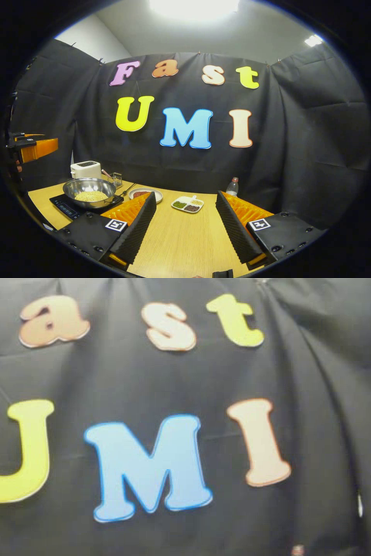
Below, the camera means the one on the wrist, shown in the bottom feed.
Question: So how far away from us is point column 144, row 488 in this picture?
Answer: Approx. 0.940 meters

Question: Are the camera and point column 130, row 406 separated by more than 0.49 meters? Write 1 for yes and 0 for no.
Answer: 1

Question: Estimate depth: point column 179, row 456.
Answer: Approx. 1.023 meters

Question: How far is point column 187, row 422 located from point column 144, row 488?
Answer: Approx. 0.299 meters

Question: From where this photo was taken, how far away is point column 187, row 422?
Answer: Approx. 1.080 meters

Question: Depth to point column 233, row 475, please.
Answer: Approx. 1.073 meters

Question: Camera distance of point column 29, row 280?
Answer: Approx. 1.172 meters

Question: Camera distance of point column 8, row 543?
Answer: Approx. 0.717 meters

